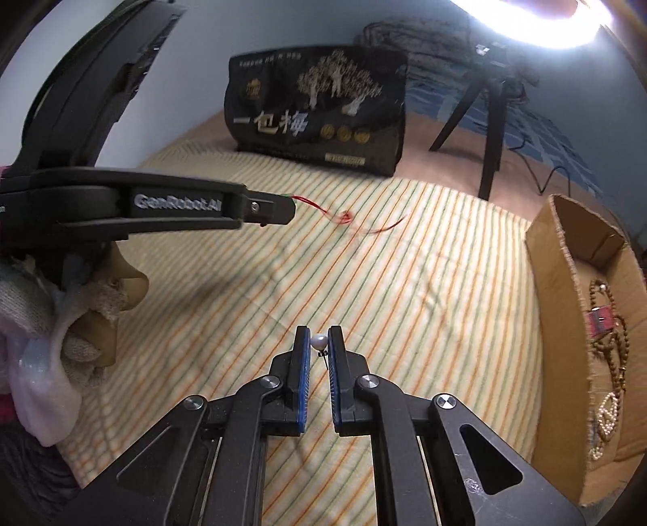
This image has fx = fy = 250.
measured depth of the spot at pixel [133, 369]: 14.9cm
the spot at pixel [385, 343] depth value: 15.4cm
the spot at pixel [456, 268] depth value: 18.3cm
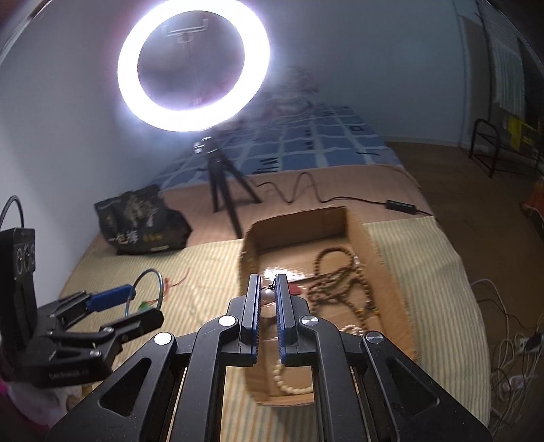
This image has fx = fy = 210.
measured depth of the spot at pixel [150, 242]: 40.0cm
the spot at pixel [122, 163] depth value: 67.5cm
the spot at pixel [431, 274] depth value: 24.4cm
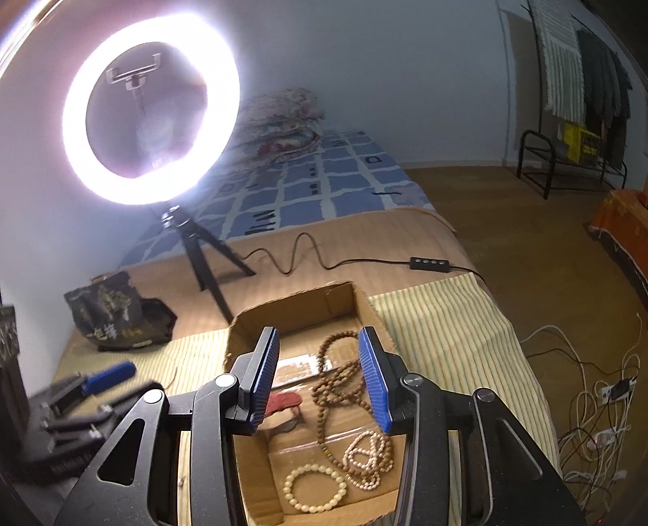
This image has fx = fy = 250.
measured depth of the spot at pixel [463, 158]: 143.6cm
the spot at pixel [449, 411] depth value: 6.3cm
the spot at pixel [361, 246] depth value: 46.3cm
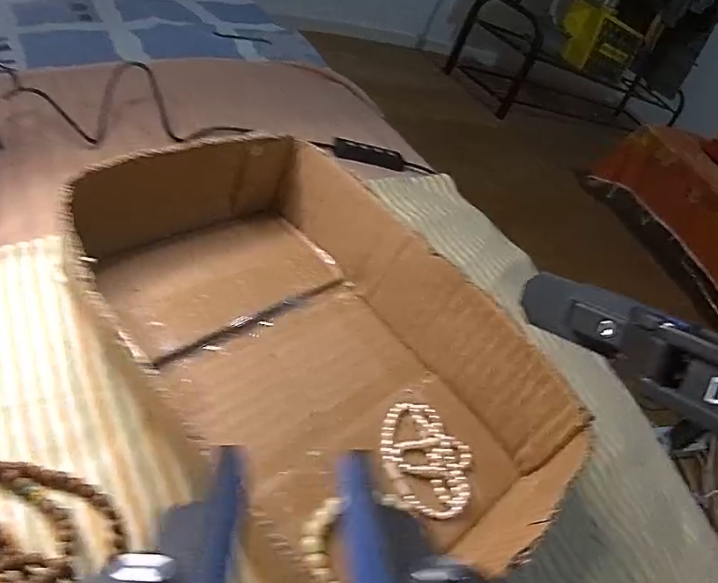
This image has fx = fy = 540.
measured depth of the spot at pixel [477, 196]: 129.2cm
the spot at pixel [523, 303] depth value: 18.5cm
the spot at pixel [588, 231] depth value: 140.4cm
